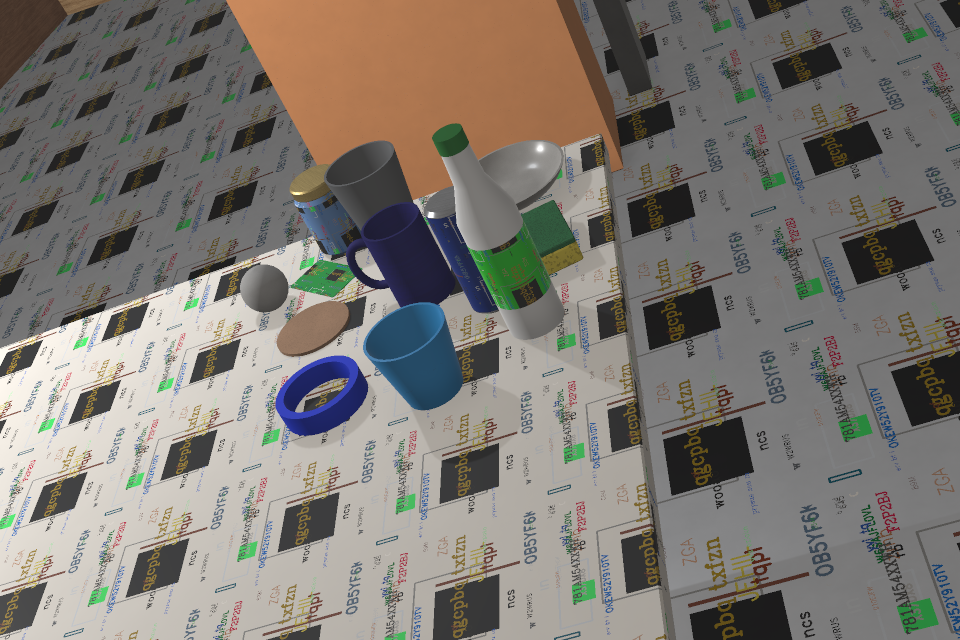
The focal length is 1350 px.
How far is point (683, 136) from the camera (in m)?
2.777
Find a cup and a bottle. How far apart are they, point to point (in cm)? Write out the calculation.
Cup: at (369, 188), depth ≈ 152.9 cm
Bottle: at (499, 241), depth ≈ 127.8 cm
Difference in the image plane ≈ 16.2 cm
Depth difference = 152.9 - 127.8 = 25.1 cm
Straight-line distance = √(difference in the image plane² + depth difference²) = √(16.2² + 25.1²) = 29.9 cm
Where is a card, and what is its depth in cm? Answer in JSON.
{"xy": [325, 278], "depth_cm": 160.9}
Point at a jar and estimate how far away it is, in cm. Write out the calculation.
Location: (323, 212)
Edges: (304, 221), (341, 204)
Span in the image = √((341 - 304)² + (221 - 204)²) = 41 px
Actual span ≈ 5.1 cm
Depth = focal length · actual span / span in the image = 1350 · 5.1 / 41 = 167.9 cm
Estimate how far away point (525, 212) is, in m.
1.544
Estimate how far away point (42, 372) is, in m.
1.714
